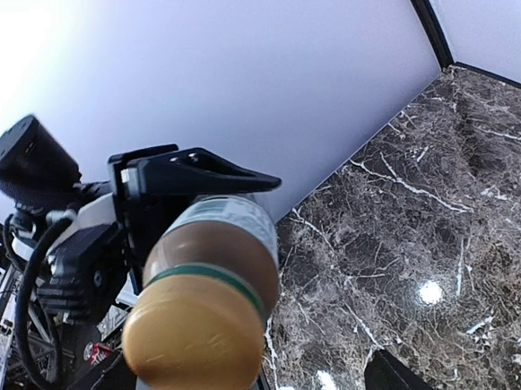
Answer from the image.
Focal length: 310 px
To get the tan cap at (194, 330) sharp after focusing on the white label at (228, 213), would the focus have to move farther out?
no
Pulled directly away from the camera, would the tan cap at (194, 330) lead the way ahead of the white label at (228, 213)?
no
